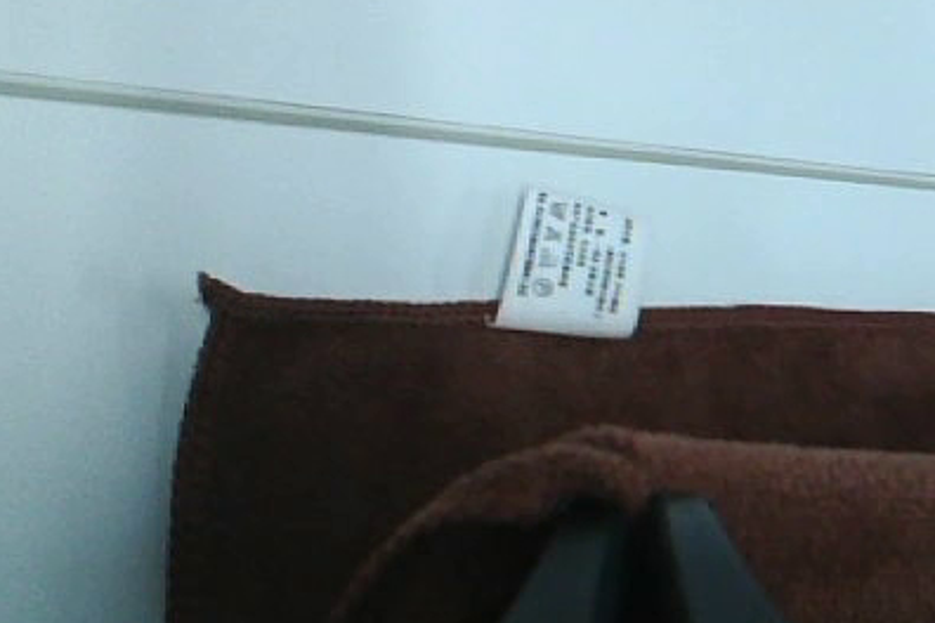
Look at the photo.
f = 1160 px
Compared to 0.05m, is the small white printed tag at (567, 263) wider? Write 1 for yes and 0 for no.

0

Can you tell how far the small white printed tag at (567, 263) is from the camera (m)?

The small white printed tag at (567, 263) sits about 0.232m away.

